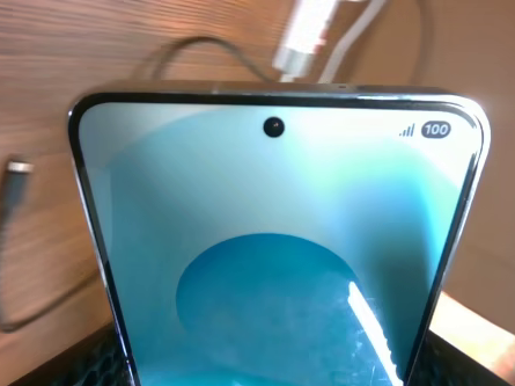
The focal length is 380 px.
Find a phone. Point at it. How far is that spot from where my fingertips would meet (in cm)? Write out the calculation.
Where the fingertips would meet: at (268, 342), depth: about 9.5 cm
Phone: at (278, 195), depth: about 7.3 cm
Forward = object depth - fingertip depth = 7.3 - 9.5 = -2.2 cm
Right of the fingertips: about 0.2 cm
Down from the fingertips: about -3.7 cm
Straight-line distance = sqrt(forward^2 + right^2 + down^2) = sqrt((-2.2)^2 + 0.2^2 + (-3.7)^2) = 4.3 cm
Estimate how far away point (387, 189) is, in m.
0.071
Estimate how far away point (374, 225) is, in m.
0.075
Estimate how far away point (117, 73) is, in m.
0.253
